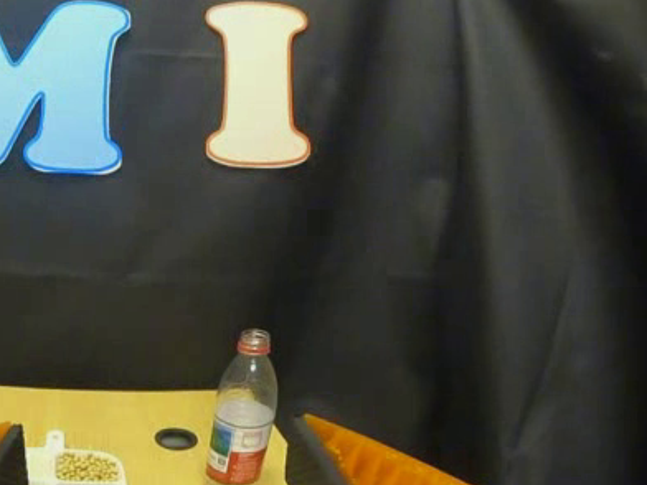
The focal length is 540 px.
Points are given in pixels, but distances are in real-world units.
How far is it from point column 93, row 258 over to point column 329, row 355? My estimate is 41.3 cm.
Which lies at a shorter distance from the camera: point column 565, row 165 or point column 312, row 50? That would be point column 565, row 165.
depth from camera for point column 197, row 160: Around 78.1 cm.
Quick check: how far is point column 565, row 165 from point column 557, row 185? roughly 3.4 cm
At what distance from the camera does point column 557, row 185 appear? About 70.4 cm from the camera.
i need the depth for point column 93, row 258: Its depth is about 73.5 cm.
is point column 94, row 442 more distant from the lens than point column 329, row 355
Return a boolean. False
